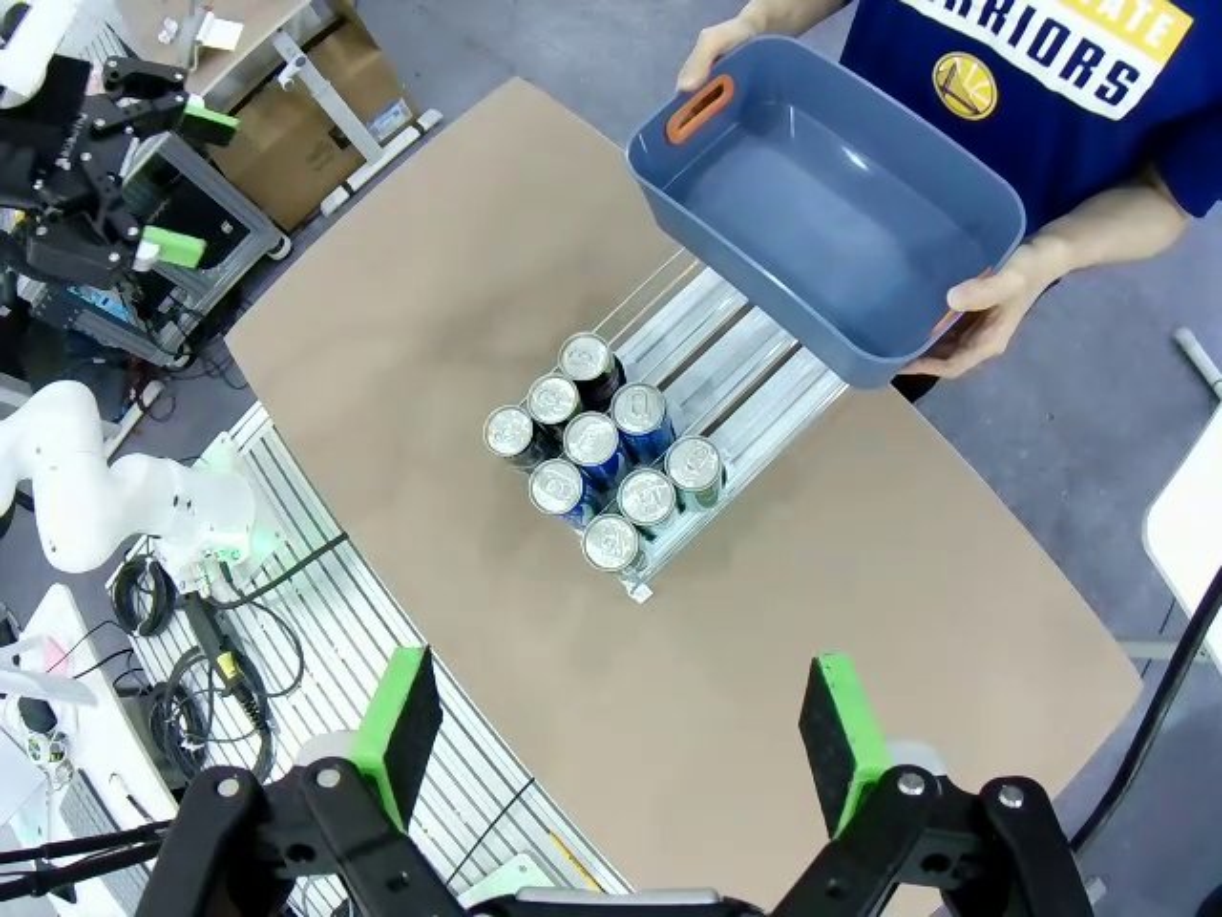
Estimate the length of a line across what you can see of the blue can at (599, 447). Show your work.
Physical span ≈ 4.9 cm
Endpoints: (579, 467), (618, 430)
Span in the image = √((618 − 579)² + (467 − 430)²) = 54 px
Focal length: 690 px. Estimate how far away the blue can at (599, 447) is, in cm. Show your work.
Distance = focal length × physical span / span in the image = 690 × 4.9 / 54 = 62.6 cm
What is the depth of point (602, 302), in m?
0.816
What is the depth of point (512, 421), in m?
0.673
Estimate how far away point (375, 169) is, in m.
1.915
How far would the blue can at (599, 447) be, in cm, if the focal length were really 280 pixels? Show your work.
Distance = focal length × physical span / span in the image = 280 × 4.9 / 54 = 25.4 cm
